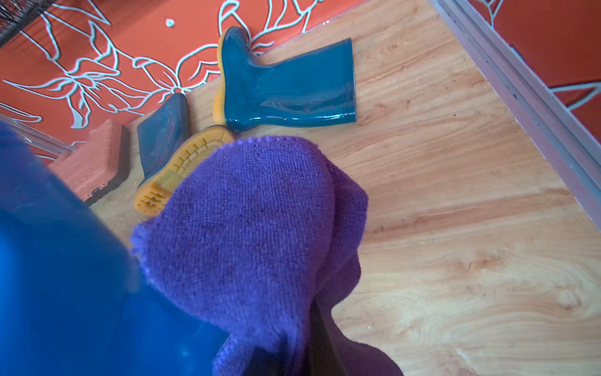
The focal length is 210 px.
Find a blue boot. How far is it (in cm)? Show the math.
Pixel: (299, 91)
Opposite edges: (221, 79), (354, 79)
Size in pixels = 354 - 221 = 133 px
True size ~ 25.5 cm
Distance from the camera = focal length * true size / size in pixels = 210 * 25.5 / 133 = 40.3 cm
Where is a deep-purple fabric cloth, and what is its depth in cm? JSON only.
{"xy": [247, 247], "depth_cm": 6.7}
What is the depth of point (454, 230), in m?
0.248
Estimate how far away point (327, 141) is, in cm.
35.7
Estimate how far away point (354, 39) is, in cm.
42.1
